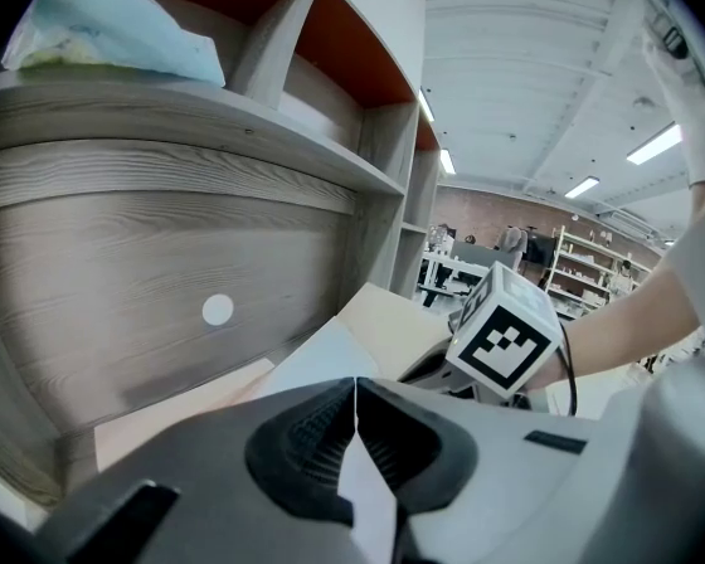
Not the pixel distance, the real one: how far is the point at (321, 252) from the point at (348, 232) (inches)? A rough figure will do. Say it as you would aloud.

Four inches.

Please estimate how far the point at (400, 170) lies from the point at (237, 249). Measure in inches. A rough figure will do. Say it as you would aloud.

Thirteen inches.

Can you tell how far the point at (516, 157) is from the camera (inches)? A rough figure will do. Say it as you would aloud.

Ninety-seven inches.

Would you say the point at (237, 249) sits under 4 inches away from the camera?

No.

